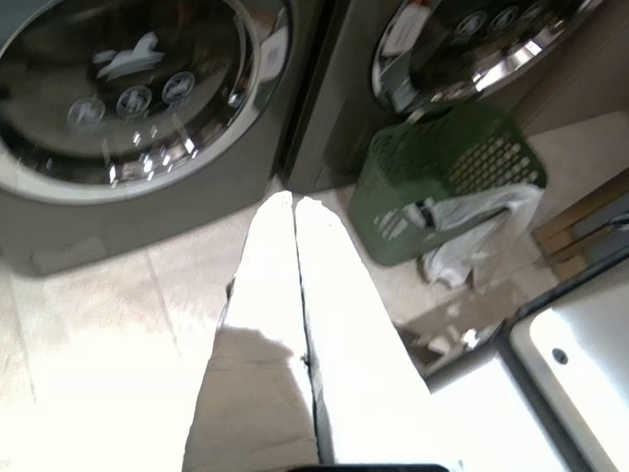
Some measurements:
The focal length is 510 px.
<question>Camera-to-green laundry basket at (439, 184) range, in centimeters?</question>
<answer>157</answer>
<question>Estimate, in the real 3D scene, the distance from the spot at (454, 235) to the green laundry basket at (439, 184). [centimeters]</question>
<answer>35</answer>
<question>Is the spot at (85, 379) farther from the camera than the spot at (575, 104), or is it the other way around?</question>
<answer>spot at (575, 104)</answer>
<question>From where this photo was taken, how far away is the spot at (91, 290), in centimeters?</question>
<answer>120</answer>
